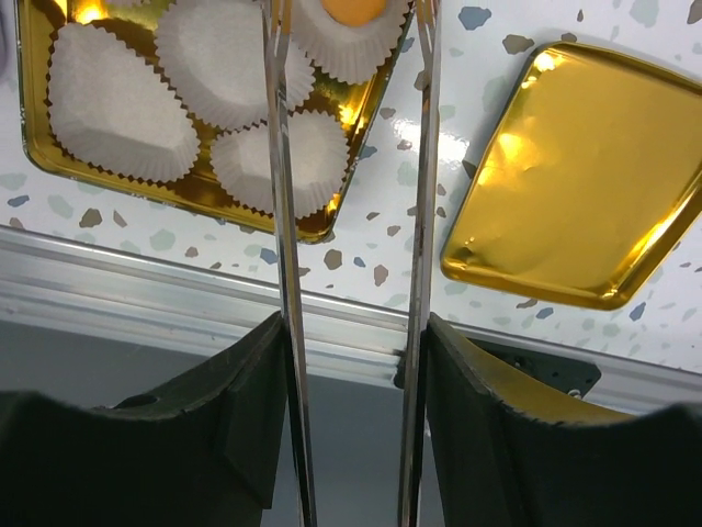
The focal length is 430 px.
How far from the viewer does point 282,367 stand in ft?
0.424

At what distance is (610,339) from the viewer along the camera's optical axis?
1.344 ft

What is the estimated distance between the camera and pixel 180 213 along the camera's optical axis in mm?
308

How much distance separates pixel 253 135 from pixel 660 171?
0.287 m

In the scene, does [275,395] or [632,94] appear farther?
[632,94]

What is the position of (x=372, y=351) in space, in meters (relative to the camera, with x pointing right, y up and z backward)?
(0.012, -0.075, -0.396)

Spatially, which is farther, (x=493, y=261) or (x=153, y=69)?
(x=493, y=261)

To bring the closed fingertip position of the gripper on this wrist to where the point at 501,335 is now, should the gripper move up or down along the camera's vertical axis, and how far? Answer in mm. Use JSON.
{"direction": "down", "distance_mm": 42}

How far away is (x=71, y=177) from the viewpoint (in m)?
0.233

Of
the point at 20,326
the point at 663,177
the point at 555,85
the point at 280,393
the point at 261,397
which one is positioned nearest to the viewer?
the point at 261,397

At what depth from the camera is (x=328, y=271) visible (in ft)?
1.132

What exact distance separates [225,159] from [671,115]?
294mm

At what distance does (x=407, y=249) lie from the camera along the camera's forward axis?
13.29 inches

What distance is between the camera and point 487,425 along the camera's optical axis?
7.3cm

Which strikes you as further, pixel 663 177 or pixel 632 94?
pixel 663 177

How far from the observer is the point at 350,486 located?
513 mm

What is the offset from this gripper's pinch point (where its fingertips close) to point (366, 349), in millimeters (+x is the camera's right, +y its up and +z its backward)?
(8, -54, -244)

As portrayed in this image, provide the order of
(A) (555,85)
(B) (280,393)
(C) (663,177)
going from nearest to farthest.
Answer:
(B) (280,393) → (A) (555,85) → (C) (663,177)

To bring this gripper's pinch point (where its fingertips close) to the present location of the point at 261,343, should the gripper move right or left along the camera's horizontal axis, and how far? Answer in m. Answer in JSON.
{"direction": "left", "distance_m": 0.024}

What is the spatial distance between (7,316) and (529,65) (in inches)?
16.86

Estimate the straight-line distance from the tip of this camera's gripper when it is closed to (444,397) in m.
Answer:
0.049

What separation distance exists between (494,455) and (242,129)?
0.226 meters

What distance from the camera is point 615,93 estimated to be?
27.6 centimetres

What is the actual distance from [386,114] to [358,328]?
18.3 cm

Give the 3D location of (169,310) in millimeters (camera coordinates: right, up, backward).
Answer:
(-156, -33, -353)

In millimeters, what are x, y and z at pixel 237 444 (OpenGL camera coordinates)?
(-24, -34, -83)

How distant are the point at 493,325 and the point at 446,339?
0.960 feet
